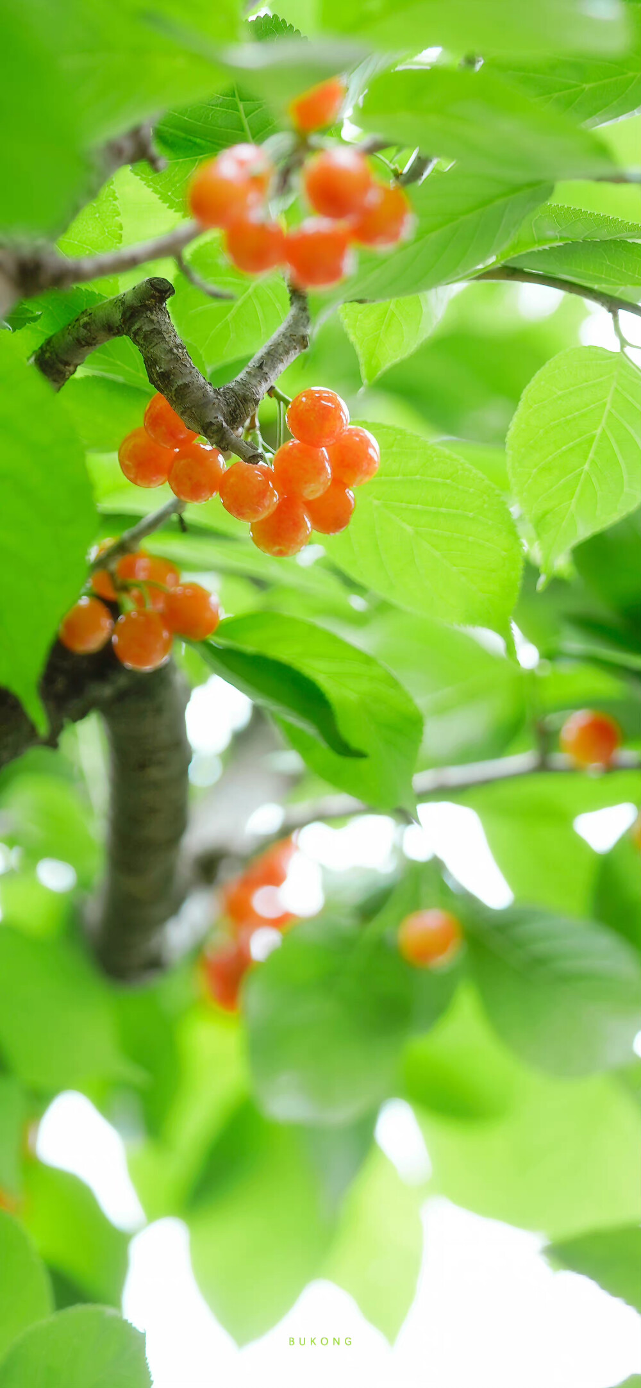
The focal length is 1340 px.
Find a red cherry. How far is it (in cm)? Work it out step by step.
Position in the image: (229, 185)
Edge pixels: (196, 217), (264, 153)
Size in the image = √((264 - 196)² + (217 - 153)²) = 93 px
Real size ≈ 2.1 cm
Depth = focal length · real size / size in the image = 1340 · 2.1 / 93 = 30.3 cm
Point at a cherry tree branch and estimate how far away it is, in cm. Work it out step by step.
Position in the image: (175, 361)
Edge pixels: (58, 331), (272, 383)
Size in the image = √((272 - 58)² + (383 - 331)²) = 220 px
Real size ≈ 6.6 cm
Depth = focal length · real size / size in the image = 1340 · 6.6 / 220 = 40.2 cm
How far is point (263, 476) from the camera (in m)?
0.410
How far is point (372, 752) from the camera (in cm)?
52.8
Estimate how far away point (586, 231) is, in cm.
43.2
